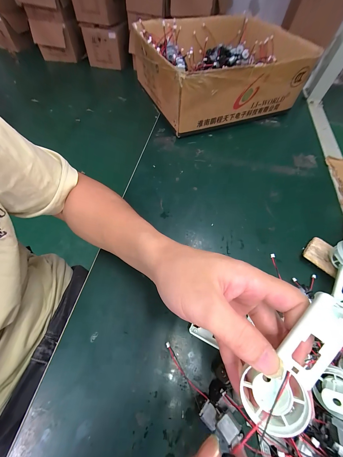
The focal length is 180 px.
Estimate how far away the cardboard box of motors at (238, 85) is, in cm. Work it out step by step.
Opposite edges: (143, 88), (322, 48)
Actual size: about 48.5 cm
Size in pixels = sqrt((322 - 143)^2 + (88 - 48)^2) = 183 px
Depth = focal length * actual size / size in pixels = 180 * 48.5 / 183 = 47.7 cm
